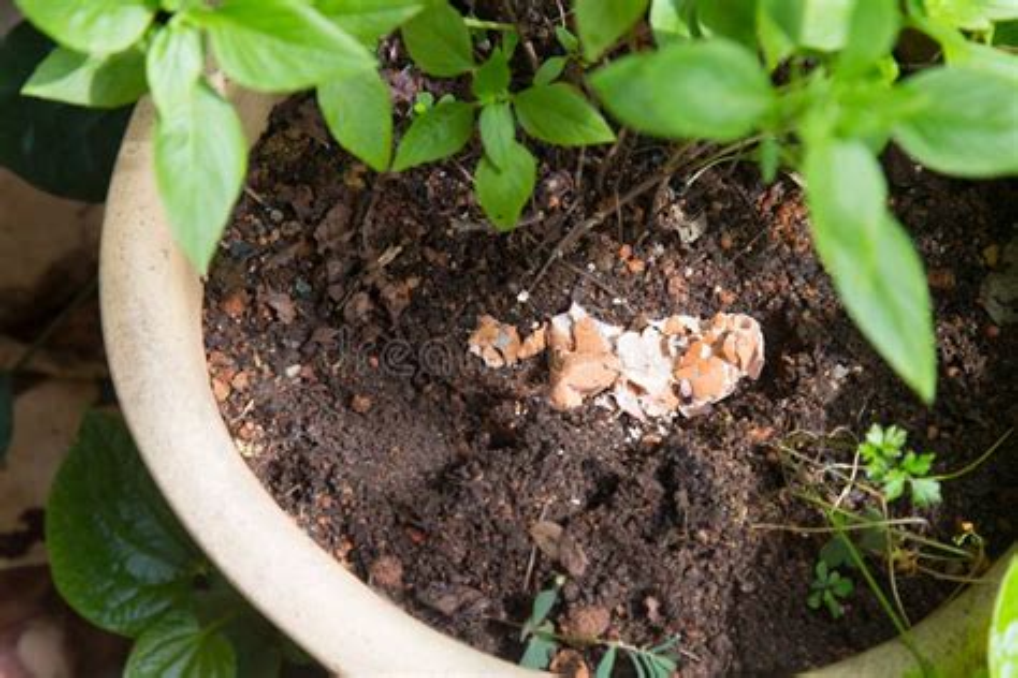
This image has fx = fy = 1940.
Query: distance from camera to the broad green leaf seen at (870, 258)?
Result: 467mm.
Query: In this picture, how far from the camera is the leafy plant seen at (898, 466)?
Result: 651mm.
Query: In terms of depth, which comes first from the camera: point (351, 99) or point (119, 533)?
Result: Point (351, 99).
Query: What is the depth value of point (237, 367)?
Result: 669mm.
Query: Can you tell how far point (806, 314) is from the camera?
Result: 682mm.
